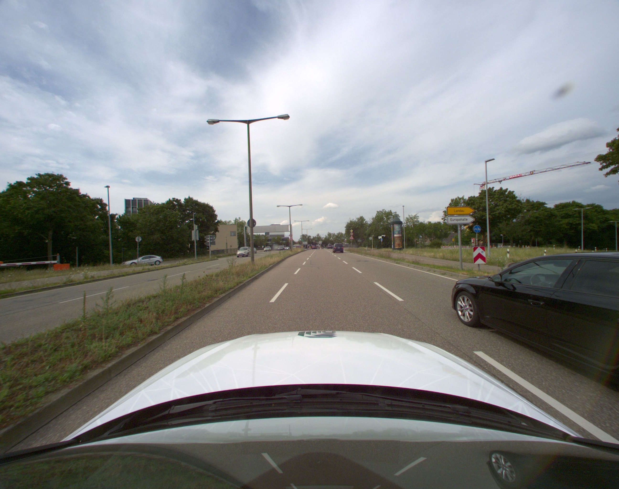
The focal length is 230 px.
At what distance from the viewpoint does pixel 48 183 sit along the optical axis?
2730cm

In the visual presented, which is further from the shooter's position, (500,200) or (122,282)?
(500,200)

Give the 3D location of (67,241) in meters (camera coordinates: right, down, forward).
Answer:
(-36.37, -0.17, 34.22)

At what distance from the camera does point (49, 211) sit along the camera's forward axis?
2594 centimetres

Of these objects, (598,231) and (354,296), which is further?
(598,231)

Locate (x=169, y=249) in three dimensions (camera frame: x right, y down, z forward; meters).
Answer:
(-25.69, 1.10, 41.11)

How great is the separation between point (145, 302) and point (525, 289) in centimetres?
751

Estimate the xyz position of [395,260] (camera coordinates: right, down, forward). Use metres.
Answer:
(6.52, 1.40, 18.46)

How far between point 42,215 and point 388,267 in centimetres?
3641

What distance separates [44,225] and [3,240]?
8.23 m

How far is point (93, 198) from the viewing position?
4353 centimetres

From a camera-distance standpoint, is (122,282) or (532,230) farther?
(532,230)

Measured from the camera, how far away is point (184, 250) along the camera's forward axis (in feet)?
144

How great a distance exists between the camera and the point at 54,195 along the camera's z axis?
27104 mm

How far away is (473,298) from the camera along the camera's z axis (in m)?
4.16

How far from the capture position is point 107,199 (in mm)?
23193

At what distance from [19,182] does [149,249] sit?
15844 mm

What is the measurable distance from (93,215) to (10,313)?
1563 inches

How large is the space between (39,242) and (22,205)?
8504 millimetres

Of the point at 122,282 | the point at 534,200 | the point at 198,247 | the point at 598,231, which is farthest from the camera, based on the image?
the point at 598,231

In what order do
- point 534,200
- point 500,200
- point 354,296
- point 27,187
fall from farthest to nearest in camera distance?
1. point 534,200
2. point 500,200
3. point 27,187
4. point 354,296

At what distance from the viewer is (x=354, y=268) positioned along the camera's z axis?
14247mm

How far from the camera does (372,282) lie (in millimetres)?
9071
